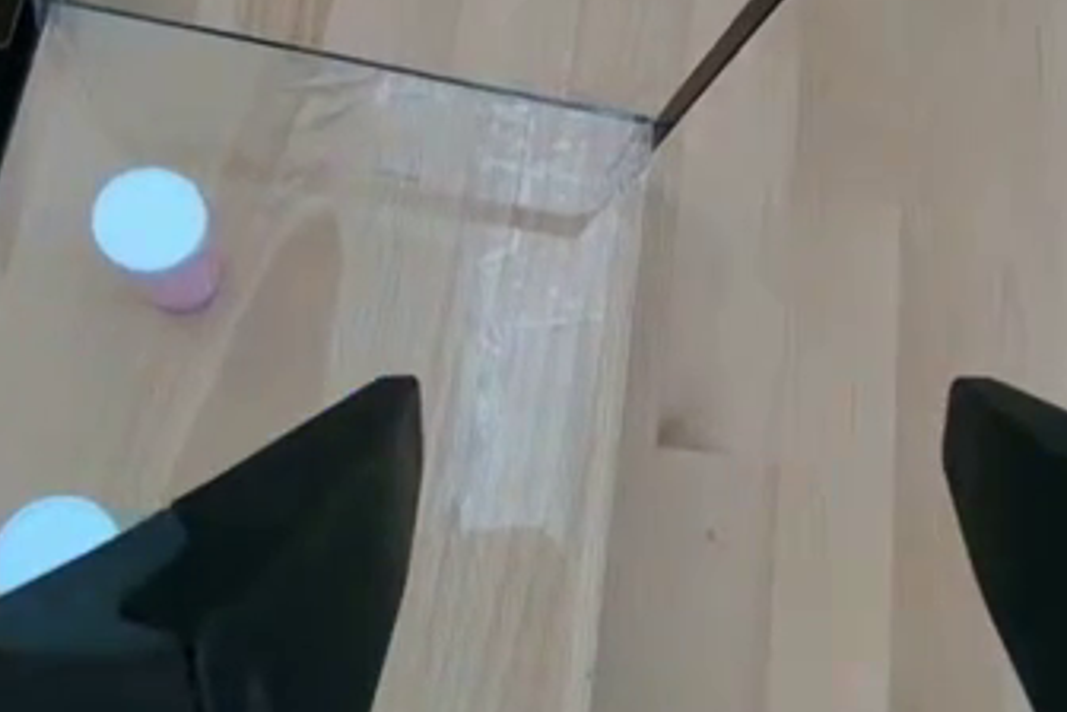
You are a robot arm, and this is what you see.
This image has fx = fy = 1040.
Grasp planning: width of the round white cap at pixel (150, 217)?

around 2.6 cm

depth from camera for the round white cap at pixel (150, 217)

around 24.9 cm

